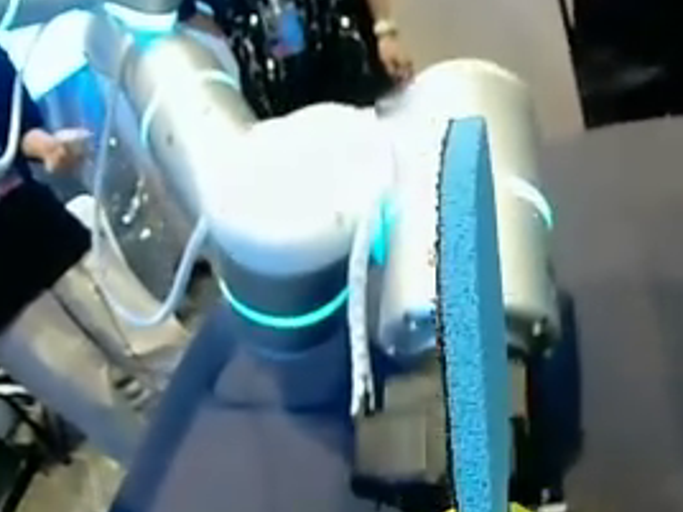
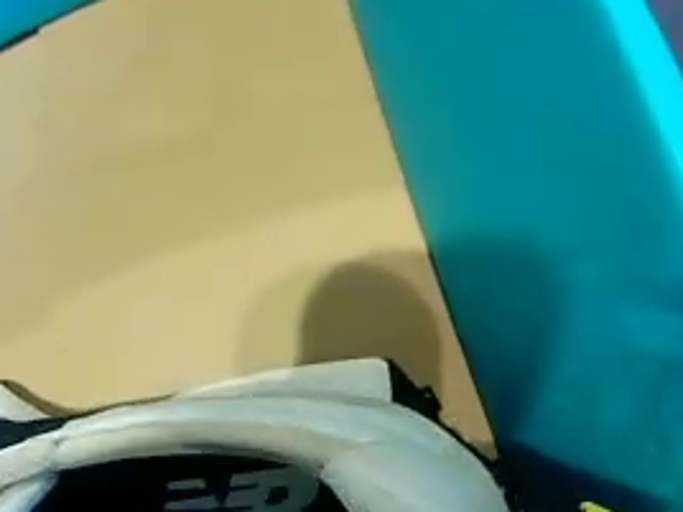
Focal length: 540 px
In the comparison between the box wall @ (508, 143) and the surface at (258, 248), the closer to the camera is the box wall @ (508, 143).
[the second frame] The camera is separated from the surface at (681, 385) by 2.9 inches.
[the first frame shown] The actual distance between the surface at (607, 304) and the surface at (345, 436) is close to 9.3 inches.
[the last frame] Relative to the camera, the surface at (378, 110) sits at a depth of 8.2 inches.
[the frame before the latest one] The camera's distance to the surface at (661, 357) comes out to 12.8 inches.
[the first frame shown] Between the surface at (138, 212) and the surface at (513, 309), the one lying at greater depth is the surface at (138, 212).
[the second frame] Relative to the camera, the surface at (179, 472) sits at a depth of 5.3 inches.
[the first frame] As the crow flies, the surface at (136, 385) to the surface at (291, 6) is 36.1 inches.
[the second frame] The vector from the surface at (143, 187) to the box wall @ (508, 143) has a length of 5.6 inches.
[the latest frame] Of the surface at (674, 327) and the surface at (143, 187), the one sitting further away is the surface at (143, 187).
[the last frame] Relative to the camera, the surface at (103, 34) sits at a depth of 8.4 inches.
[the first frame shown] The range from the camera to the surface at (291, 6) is 41.9 inches.
